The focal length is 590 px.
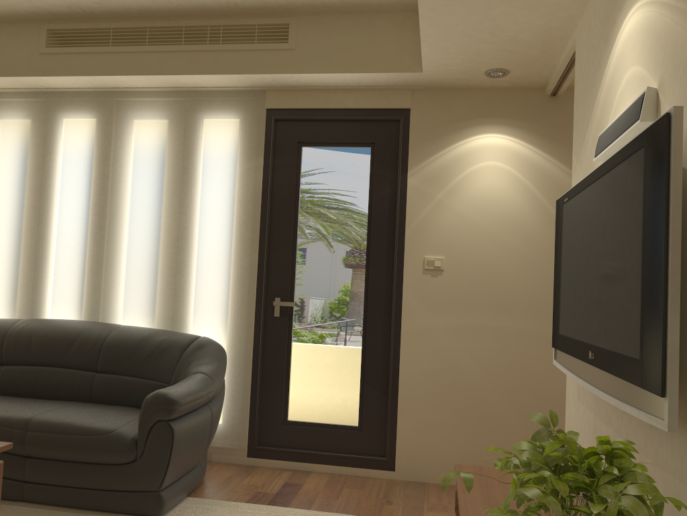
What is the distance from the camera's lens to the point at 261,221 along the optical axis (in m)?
4.15

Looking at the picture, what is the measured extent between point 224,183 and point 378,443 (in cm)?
207

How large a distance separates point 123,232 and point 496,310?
2669mm

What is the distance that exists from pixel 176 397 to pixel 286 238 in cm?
142

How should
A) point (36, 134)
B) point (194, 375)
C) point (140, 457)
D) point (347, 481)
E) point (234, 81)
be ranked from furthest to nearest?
point (36, 134), point (234, 81), point (347, 481), point (194, 375), point (140, 457)

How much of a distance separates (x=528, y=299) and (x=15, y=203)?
12.3 ft

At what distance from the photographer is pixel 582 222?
7.29ft

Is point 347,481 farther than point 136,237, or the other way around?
point 136,237

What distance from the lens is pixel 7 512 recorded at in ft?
10.0

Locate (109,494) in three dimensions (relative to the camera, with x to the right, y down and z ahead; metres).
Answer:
(-1.22, 1.23, 3.10)

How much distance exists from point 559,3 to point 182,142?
2643mm

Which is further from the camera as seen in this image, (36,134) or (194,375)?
(36,134)

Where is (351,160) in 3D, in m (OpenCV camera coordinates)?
(0.05, -0.68, 4.13)

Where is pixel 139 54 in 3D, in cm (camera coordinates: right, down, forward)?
(-138, -138, 404)

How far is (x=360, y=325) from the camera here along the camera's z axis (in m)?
4.05

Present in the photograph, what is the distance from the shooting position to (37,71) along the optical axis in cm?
416

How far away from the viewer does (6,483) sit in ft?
10.5

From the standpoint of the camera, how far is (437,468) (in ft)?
12.7

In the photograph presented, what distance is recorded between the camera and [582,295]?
218 centimetres

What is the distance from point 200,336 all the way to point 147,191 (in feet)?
3.76

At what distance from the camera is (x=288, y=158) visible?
13.7 feet

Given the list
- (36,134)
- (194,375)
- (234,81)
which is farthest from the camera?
(36,134)

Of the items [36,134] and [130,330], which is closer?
[130,330]
